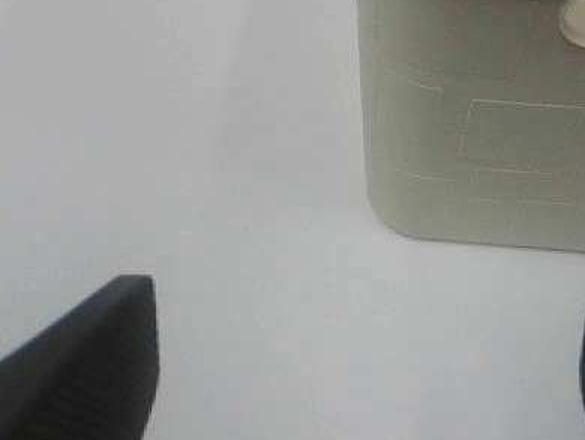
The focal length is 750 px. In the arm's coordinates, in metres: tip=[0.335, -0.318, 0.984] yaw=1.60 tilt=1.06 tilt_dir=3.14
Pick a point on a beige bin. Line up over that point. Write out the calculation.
Beige bin: pixel (569, 129)
Where the gripper would land: below the picture
Error right in the picture ≈ 0.093 m
Error up in the picture ≈ 0.146 m
Picture right, in the arm's axes = (cos(yaw), sin(yaw)) = (cos(1.60), sin(1.60)) = (-0.029, 1.000)
Picture up, in the arm's axes = (-sin(yaw), cos(yaw)) = (-1.000, -0.029)
Move = error right · picture right + error up · picture up = 0.093 · (-0.029, 1.000) + 0.146 · (-1.000, -0.029) = (-0.149, 0.089) m
Goal = tip + move = (0.335, -0.318) + (-0.149, 0.089) = (0.186, -0.229) m
Length of the move = √((-0.149)² + 0.089²) = 0.174 m
Lined up before moving (within 0.02 m)? 0.174 ≥ 0.02, so no
